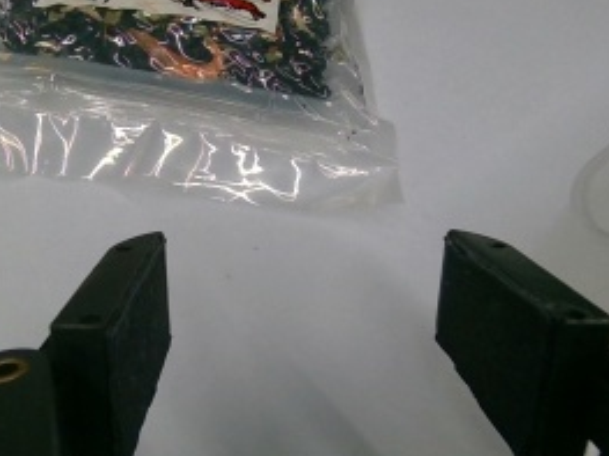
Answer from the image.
Tell which is farther away: point 276,112 or point 123,318. -> point 276,112
Give me the range from the camera to the bag @ 153,24. [centimeters] -> 19.6
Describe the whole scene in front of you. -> A clear plastic bag holding a dark, mixed material with some orange-brown pieces lies on a plain white surface, with part of a printed label showing at the top. Your two black gripper fingers are open, with nothing between them but the bare surface. At the right edge, part of a round, pale, translucent object is in view.
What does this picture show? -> It shows your open black gripper over a white surface, with a clear plastic bag of dark, mixed contents ahead of it and part of a round translucent object at the right edge.
